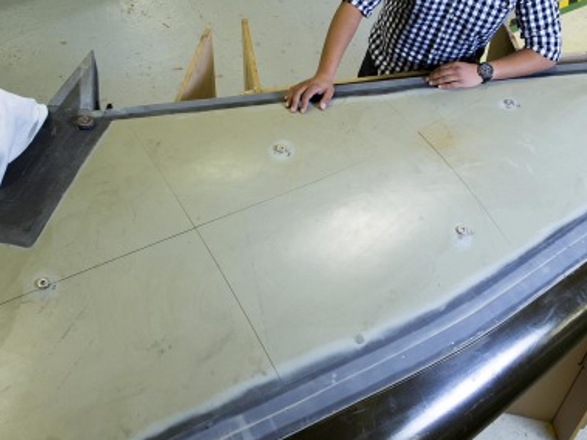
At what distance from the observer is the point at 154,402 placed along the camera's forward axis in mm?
1272

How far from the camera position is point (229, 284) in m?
1.43

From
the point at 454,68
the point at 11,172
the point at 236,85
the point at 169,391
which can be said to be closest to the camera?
the point at 169,391

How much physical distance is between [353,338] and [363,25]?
2367 mm

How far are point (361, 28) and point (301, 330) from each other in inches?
92.6

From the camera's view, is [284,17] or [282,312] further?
[284,17]

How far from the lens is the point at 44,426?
1.23 meters

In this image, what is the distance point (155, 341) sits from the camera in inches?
52.7

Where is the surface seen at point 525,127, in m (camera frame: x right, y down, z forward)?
(0.61, -0.24, 1.79)

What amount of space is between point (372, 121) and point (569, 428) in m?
1.18

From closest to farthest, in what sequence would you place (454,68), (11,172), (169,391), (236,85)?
1. (169,391)
2. (11,172)
3. (454,68)
4. (236,85)

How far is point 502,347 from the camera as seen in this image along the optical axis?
1.45 m

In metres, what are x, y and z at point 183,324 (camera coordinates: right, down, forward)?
(-0.22, 0.21, 1.36)

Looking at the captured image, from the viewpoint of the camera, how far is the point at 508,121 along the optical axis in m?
1.80

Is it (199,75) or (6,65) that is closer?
(199,75)

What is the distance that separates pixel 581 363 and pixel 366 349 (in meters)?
1.03

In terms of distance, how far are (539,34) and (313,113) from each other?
669 millimetres

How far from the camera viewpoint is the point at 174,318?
137 cm

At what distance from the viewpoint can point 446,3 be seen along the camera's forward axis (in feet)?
6.21

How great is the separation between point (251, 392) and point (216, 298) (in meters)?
0.21

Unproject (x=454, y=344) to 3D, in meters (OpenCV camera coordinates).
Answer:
(0.33, 0.25, 1.42)

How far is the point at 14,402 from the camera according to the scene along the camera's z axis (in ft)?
4.09

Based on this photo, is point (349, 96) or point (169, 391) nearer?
point (169, 391)
